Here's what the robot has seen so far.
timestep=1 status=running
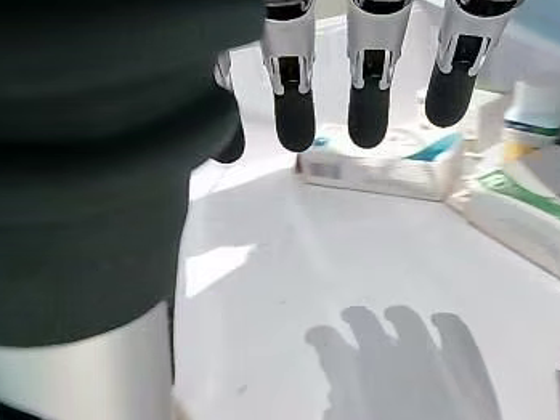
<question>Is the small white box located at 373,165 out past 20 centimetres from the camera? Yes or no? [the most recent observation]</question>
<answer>Yes.</answer>
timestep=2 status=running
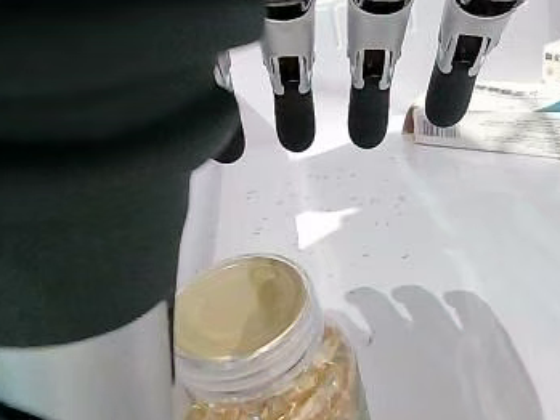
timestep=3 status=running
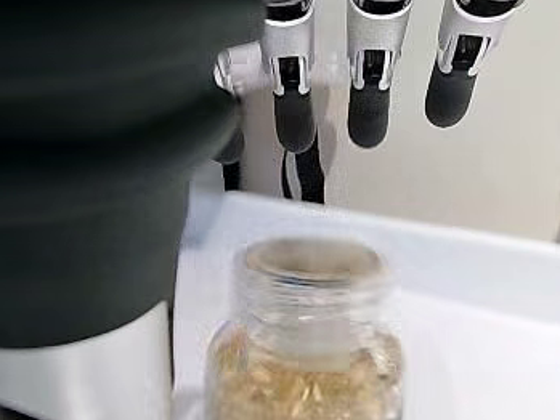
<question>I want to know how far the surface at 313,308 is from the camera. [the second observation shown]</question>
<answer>Maybe 13.0 centimetres.</answer>
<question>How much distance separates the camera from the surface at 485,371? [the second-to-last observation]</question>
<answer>The camera is 19.9 centimetres from the surface at 485,371.</answer>
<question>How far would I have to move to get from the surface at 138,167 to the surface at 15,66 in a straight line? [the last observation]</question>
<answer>They're about 1.2 centimetres apart.</answer>
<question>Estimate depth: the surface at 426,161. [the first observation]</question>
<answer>It's 35.4 centimetres away.</answer>
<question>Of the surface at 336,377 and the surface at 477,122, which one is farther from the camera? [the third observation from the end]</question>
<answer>The surface at 477,122 is further.</answer>
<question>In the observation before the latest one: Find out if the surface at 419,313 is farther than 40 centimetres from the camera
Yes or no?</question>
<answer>No.</answer>
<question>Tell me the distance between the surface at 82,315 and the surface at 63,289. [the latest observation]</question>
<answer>approx 0.4 centimetres</answer>
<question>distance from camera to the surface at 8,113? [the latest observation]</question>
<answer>That's 4.5 centimetres.</answer>
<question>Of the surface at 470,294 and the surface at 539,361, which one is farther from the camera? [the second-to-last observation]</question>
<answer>the surface at 470,294</answer>
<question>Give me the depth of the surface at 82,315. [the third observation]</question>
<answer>Approximately 5.3 centimetres.</answer>
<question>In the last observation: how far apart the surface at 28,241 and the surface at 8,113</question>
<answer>Estimated: 1.2 centimetres.</answer>
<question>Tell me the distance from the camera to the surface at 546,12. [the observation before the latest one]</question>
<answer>About 38.8 centimetres.</answer>
